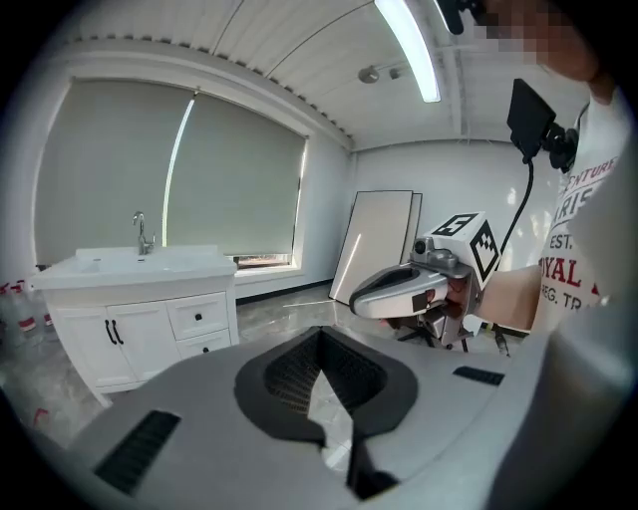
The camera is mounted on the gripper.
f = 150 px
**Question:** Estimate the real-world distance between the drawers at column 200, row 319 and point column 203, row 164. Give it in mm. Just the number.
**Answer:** 1785

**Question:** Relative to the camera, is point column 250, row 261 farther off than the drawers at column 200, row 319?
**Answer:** yes

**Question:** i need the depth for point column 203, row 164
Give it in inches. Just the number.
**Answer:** 54.3

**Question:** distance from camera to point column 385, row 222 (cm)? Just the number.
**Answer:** 212.9

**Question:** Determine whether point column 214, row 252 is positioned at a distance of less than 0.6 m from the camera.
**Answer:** no

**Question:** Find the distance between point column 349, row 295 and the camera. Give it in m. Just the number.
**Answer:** 2.220

